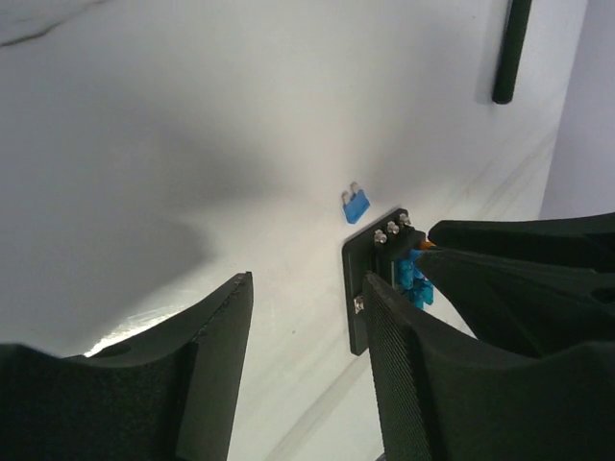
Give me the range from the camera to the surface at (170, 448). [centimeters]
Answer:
7.0 centimeters.
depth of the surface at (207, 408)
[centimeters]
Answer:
8.5 centimeters.
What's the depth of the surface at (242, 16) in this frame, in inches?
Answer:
5.7 inches.
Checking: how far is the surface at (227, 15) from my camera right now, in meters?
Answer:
0.141 meters.
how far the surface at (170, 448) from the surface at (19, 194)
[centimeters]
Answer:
8.5 centimeters.
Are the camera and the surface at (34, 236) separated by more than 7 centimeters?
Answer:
Yes.
